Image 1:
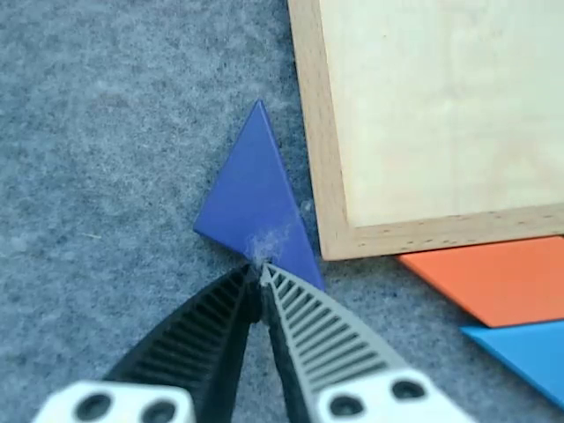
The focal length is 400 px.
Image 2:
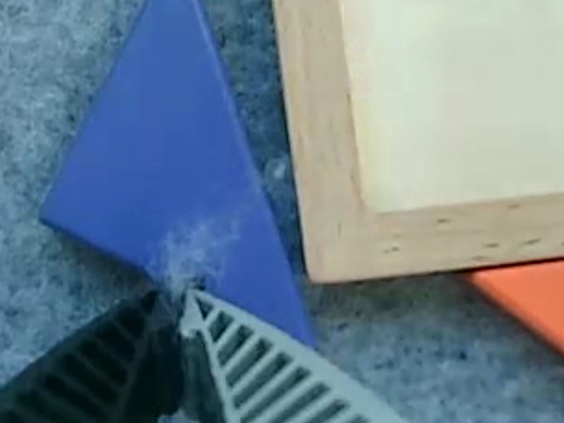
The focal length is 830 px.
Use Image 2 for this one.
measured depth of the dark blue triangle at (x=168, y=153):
120 mm
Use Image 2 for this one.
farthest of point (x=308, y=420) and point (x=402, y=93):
point (x=402, y=93)
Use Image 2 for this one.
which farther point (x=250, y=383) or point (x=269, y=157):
point (x=269, y=157)
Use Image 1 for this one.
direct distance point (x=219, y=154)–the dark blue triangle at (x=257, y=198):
23 mm
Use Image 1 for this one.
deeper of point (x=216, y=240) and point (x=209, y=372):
point (x=216, y=240)
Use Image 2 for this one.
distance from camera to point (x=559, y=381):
128 mm
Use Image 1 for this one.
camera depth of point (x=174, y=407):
72 mm
